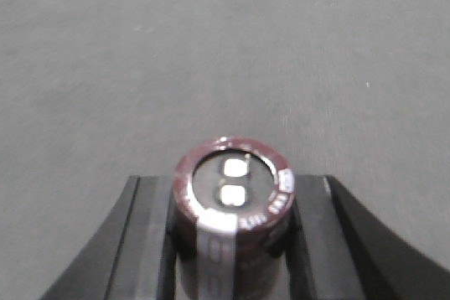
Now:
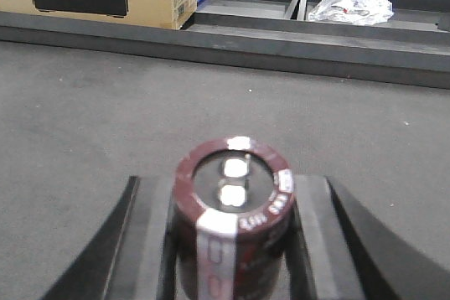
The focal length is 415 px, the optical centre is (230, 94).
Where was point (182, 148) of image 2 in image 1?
[82, 34]
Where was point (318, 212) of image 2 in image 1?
moved
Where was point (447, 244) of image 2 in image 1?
[437, 132]
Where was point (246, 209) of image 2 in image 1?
moved
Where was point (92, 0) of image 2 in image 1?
out of view
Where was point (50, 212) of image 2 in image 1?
out of view
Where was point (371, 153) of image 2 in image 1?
[339, 11]
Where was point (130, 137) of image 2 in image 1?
[5, 25]
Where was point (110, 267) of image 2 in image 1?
on the gripper
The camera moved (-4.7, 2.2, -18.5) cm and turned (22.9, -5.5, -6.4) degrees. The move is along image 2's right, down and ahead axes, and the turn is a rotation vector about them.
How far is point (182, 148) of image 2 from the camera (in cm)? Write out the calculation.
Same point in image 1: (82, 34)
Lens distortion: small
Corrected for the turn = (82, 34) rotated by (-22.9, 5.5, 6.4) degrees = (122, 188)
Shift in x = 122 - 182 = -60 px
Pixels from centre = 122 - 230 = -108 px
Depth = (focal length * move right - pixels from centre * move ahead) / shift = (415 * (-4.7) - (-108) * (-18.5)) / (-60) = (-1950.5 - 1998) / (-60) = -3948.5 / (-60) = 65.8 cm
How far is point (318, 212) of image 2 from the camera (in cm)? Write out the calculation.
Same point in image 1: it moved, so can't triangulate
Depth ~ 9.6 cm
